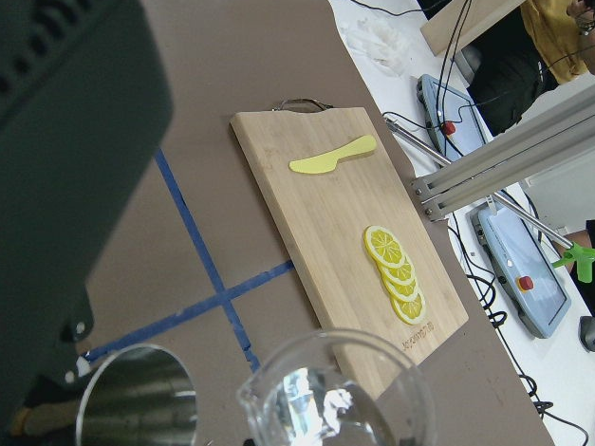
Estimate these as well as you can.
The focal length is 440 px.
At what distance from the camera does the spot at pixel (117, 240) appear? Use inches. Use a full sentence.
Relative to the camera, the spot at pixel (117, 240) sits at a depth of 13.8 in.
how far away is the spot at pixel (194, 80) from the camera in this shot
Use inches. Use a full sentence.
The z-distance from the camera to the spot at pixel (194, 80) is 18.6 in.
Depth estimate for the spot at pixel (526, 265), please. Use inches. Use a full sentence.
The distance from the camera to the spot at pixel (526, 265) comes out to 38.4 in.
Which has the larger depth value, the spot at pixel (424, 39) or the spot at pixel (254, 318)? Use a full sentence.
Depth comparison of the spot at pixel (424, 39) and the spot at pixel (254, 318): the farther is the spot at pixel (424, 39).
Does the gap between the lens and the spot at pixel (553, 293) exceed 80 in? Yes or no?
no
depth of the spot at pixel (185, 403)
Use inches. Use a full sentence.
The camera is separated from the spot at pixel (185, 403) by 6.6 in.
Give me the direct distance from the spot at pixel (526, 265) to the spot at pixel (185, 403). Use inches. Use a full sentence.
As the crow flies, the spot at pixel (526, 265) to the spot at pixel (185, 403) is 38.5 in.
